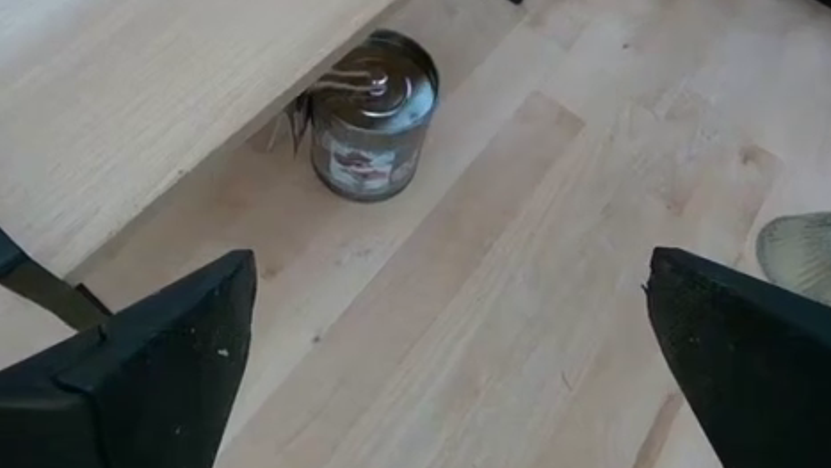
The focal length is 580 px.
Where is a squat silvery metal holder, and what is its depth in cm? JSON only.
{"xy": [372, 116], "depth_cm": 32.6}
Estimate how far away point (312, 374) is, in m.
0.340
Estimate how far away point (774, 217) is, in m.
0.427
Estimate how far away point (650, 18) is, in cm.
51.2
